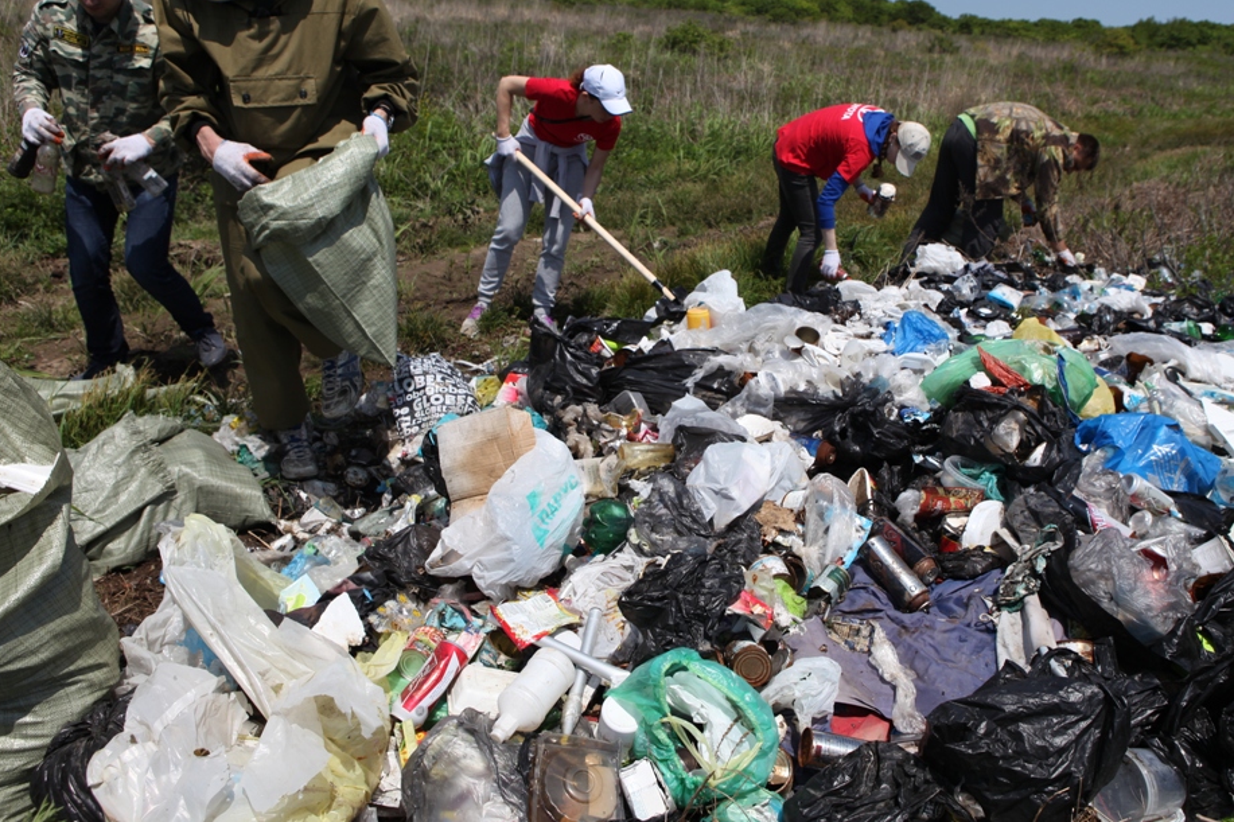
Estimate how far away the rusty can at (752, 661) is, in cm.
221.9
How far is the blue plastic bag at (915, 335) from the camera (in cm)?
433.6
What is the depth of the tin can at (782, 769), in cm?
205.5
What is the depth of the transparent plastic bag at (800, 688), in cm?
225.6
